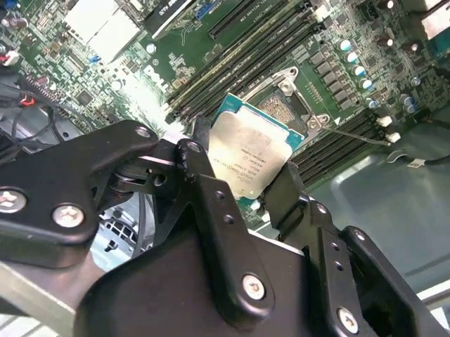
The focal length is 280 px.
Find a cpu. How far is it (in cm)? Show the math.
Position in the image: (246, 158)
Opposite edges: (210, 131), (279, 171)
Apparent span = sqrt((279 - 210)^2 + (171 - 131)^2) = 80 px
Physical span: about 4.1 cm
Depth = focal length * physical span / apparent span = 280 * 4.1 / 80 = 14.3 cm
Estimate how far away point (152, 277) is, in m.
0.06
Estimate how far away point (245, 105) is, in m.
0.13
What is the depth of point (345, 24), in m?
0.23
